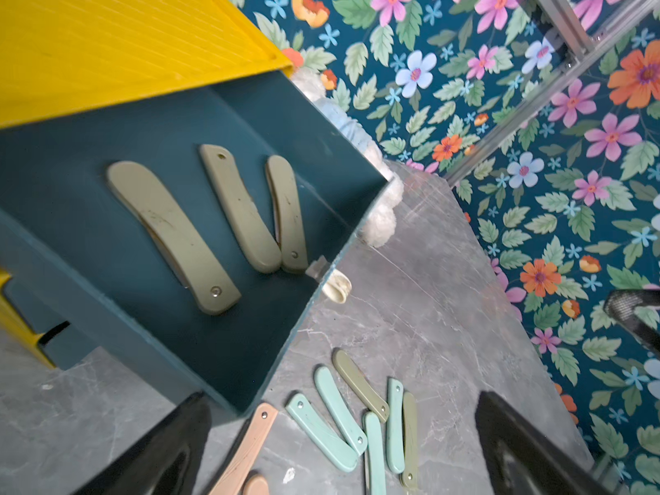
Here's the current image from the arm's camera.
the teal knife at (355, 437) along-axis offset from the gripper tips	12.9 cm
